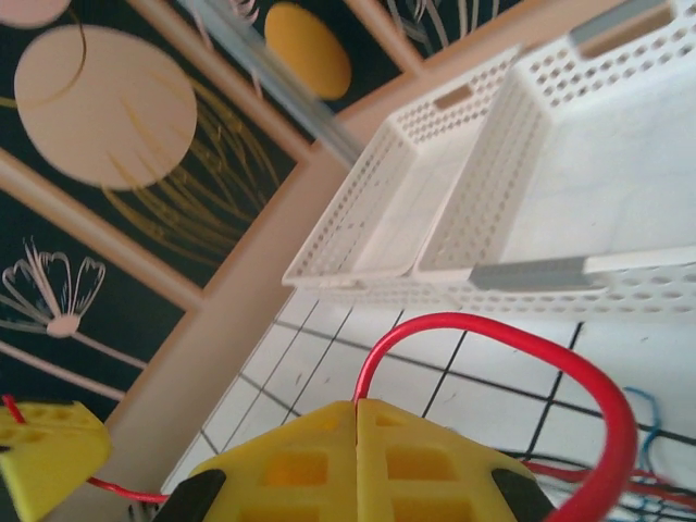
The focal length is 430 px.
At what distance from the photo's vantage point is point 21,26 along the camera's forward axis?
613mm

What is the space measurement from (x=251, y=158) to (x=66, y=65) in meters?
0.307

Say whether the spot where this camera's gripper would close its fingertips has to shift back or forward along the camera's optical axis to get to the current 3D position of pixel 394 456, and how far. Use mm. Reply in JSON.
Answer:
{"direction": "back", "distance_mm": 23}

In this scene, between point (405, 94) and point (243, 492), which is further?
point (405, 94)

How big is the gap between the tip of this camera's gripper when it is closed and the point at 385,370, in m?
0.352

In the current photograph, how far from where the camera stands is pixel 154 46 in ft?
2.324

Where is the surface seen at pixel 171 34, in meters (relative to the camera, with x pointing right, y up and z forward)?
(-0.299, 0.392, 0.722)

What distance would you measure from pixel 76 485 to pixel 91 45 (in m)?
0.699

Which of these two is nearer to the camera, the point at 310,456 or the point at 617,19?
the point at 310,456

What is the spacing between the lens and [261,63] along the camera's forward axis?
2.568 feet

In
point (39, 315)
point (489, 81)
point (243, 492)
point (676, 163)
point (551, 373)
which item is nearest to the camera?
point (243, 492)

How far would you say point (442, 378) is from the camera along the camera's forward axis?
0.374 m

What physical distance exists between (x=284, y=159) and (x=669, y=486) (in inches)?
29.31

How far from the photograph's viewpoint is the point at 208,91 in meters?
0.755

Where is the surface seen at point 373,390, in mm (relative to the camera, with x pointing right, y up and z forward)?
(26, -126, 431)

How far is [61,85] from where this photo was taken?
0.638 meters

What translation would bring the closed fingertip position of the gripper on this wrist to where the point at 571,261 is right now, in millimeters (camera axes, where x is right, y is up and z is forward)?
(126, 37, 152)

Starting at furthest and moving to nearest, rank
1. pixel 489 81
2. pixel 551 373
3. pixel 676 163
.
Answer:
pixel 489 81
pixel 676 163
pixel 551 373

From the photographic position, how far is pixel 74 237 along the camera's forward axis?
2.111 feet

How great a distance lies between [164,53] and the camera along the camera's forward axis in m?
0.716

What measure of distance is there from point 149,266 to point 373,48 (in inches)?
19.52

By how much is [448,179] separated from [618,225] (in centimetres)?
27.3

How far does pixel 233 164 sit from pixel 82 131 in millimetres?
236

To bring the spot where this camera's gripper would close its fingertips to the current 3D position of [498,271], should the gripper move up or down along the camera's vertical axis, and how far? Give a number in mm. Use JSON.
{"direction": "up", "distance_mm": 31}

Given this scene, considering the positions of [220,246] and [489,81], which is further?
[220,246]

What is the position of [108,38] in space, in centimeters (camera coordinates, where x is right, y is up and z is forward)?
(-37.8, 35.8, 67.2)

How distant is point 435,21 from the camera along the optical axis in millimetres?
561
